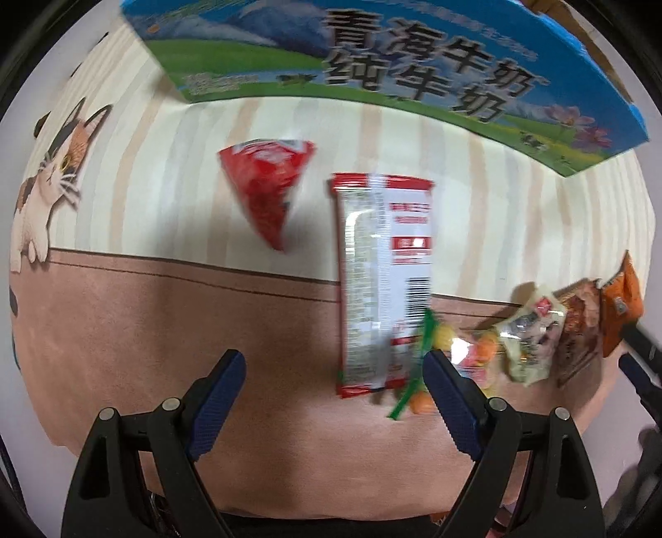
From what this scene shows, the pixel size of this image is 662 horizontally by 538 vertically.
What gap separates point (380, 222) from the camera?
0.467 feet

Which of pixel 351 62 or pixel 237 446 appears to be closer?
pixel 351 62

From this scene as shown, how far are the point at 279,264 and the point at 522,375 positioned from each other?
0.19m

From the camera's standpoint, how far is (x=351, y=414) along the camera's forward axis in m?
0.16

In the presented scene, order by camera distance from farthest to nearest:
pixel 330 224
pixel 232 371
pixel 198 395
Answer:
pixel 330 224 > pixel 232 371 > pixel 198 395

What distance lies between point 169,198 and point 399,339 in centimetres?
17.6

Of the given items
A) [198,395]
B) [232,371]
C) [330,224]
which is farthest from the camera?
[330,224]

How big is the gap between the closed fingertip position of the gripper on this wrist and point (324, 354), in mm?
26

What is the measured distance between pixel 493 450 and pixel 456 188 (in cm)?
14.9

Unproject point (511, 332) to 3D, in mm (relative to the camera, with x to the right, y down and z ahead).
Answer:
(123, 36, 147)

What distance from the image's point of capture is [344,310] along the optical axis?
14.9 centimetres

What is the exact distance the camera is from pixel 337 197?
14.0cm

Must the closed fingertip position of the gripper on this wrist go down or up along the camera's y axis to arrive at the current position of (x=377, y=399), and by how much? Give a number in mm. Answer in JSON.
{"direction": "down", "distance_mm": 45}

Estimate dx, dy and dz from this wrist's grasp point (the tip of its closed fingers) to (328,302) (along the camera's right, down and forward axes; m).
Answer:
(-0.005, -0.022, 0.019)

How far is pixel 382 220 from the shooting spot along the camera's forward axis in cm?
14.2

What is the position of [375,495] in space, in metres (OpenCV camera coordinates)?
(0.034, 0.193, 0.167)

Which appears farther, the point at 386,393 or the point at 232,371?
the point at 386,393

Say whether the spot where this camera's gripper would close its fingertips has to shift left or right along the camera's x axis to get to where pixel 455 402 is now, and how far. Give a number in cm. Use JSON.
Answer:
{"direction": "right", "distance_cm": 4.3}

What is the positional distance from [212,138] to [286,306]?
4.88 inches

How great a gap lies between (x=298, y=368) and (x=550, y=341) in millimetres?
185

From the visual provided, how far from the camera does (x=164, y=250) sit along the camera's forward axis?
5.50 inches

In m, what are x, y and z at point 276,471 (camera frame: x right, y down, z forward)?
(-0.048, 0.151, 0.157)

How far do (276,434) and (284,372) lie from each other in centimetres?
5.3

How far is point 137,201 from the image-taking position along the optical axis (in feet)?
0.44

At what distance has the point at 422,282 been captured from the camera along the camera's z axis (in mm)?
149

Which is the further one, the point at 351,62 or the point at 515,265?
the point at 515,265

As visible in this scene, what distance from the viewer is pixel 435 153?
0.14 metres
